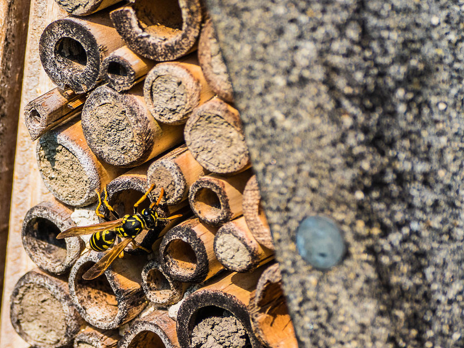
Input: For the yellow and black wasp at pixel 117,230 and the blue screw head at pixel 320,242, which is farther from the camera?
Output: yellow and black wasp
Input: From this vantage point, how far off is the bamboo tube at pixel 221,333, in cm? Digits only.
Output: 17.1
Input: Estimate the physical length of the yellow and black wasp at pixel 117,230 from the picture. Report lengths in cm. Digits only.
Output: 1.8
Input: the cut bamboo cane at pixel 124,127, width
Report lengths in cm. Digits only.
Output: 1.4
